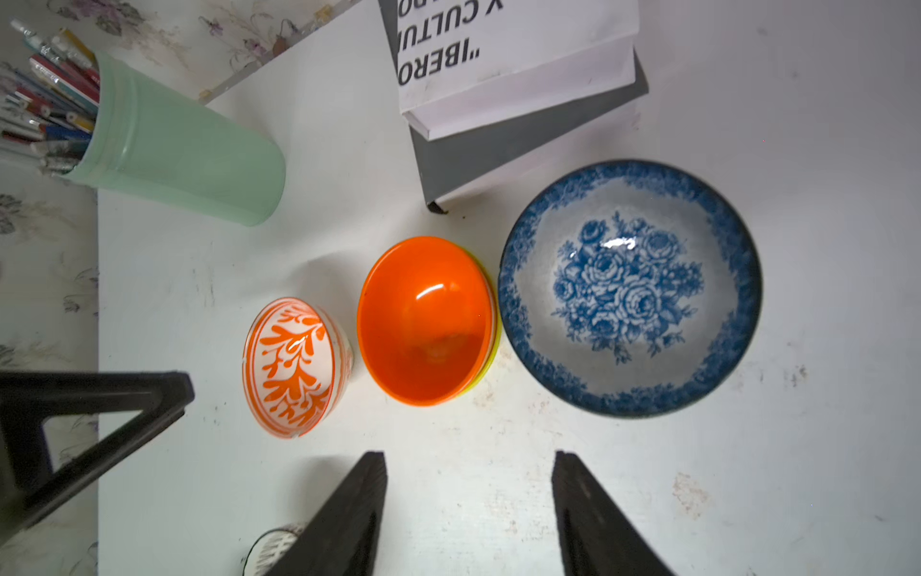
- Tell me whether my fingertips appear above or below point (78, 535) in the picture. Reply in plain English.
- The fingertips appear above point (78, 535) in the picture.
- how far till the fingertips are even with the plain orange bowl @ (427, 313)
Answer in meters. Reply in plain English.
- In the pointing direction, the distance still to close between the jaws and the plain orange bowl @ (427, 313) is 0.177 meters.
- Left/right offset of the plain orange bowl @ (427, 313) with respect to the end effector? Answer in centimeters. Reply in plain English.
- The arm's lateral step to align the jaws with the plain orange bowl @ (427, 313) is 3.2 centimeters to the left.
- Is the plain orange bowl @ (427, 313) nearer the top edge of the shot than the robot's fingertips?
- Yes.
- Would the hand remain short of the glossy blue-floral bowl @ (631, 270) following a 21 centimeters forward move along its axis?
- No.
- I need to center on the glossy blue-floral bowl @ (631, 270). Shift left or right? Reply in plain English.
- To reach the glossy blue-floral bowl @ (631, 270), the hand has to go right.
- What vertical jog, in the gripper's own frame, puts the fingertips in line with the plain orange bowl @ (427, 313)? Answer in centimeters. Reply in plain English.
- In the tool frame, the vertical correction needed to align with the plain orange bowl @ (427, 313) is 5.6 centimeters down.
